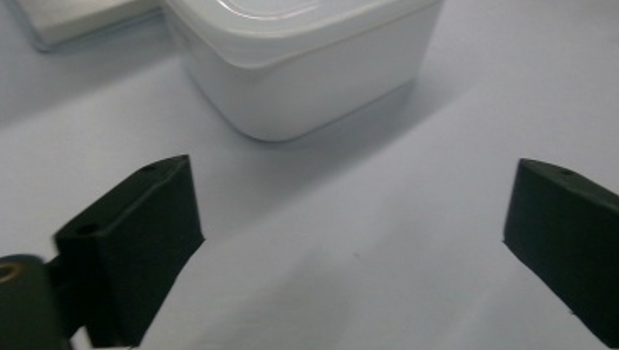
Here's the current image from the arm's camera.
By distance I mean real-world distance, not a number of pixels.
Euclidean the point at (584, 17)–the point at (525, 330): 24 cm
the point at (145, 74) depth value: 21 cm
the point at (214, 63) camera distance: 15 cm
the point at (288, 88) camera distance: 15 cm
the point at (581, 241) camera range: 7 cm
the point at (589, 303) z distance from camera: 7 cm
